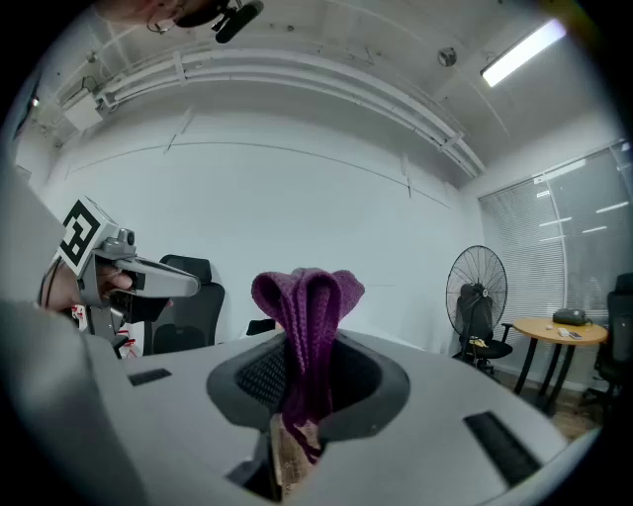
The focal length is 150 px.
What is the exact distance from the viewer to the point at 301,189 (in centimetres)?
112.4

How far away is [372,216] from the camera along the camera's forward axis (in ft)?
4.155

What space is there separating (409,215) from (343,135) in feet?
3.626

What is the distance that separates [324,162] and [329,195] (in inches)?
13.35

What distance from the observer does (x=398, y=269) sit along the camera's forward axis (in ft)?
4.144

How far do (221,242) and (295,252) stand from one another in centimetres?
52.0

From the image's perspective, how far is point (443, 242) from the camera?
4.999ft

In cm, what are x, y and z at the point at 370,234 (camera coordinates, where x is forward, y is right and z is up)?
(123.2, 47.1, 16.1)

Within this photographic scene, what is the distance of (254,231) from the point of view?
0.990 meters

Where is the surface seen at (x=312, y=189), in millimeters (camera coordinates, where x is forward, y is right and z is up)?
(1149, -27, 519)

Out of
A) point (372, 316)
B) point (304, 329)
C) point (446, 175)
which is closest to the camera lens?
point (304, 329)

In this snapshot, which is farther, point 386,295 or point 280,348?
point 386,295

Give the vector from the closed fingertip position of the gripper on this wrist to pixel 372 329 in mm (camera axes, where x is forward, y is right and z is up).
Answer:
(856, 413, -492)

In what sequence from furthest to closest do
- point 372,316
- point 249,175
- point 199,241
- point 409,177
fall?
point 409,177 > point 372,316 > point 249,175 > point 199,241

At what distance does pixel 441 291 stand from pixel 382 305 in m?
0.939

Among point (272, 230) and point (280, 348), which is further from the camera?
point (272, 230)

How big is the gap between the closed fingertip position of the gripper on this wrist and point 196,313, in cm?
98.2

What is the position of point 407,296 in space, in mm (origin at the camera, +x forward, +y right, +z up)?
(1260, 880, -415)

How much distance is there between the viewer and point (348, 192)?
123.9 cm

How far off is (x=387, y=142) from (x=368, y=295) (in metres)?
1.828

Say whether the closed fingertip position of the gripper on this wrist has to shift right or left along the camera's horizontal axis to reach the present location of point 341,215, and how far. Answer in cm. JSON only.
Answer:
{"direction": "right", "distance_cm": 22.1}

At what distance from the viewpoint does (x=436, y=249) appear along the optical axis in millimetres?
1464

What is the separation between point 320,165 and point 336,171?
15.2 cm

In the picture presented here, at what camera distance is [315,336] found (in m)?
0.081

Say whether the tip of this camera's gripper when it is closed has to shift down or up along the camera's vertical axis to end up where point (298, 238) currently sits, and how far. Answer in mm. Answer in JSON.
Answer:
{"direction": "up", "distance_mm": 160}

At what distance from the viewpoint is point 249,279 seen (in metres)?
0.944

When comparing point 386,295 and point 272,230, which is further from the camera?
point 386,295
